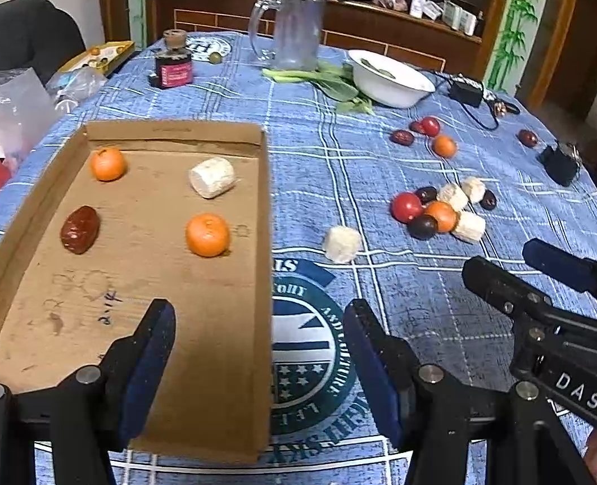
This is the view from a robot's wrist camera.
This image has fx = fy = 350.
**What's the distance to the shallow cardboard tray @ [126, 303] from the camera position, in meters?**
0.221 m.

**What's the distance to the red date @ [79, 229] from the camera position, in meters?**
0.230 m.

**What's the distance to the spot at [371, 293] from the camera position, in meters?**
0.269 m.

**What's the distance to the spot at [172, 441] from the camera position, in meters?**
0.169 m.

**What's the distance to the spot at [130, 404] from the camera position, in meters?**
0.069 m.

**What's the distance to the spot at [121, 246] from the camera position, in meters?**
0.253 m.

